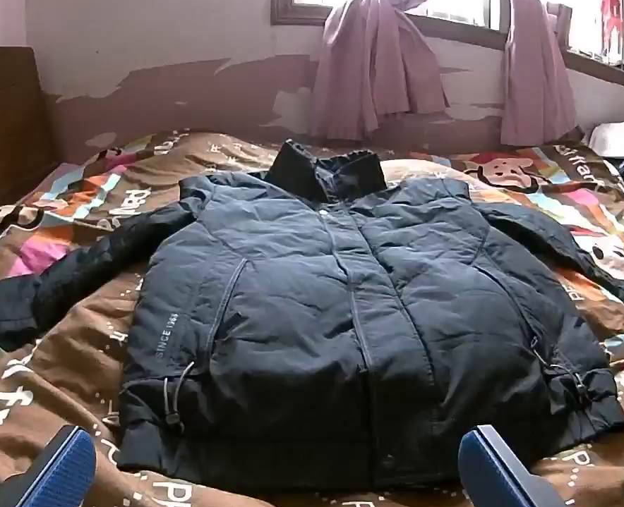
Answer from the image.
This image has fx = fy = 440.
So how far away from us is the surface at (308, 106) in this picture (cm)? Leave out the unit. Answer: 147
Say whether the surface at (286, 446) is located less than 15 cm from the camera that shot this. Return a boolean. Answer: False
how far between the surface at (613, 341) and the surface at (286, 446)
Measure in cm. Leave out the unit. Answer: 44
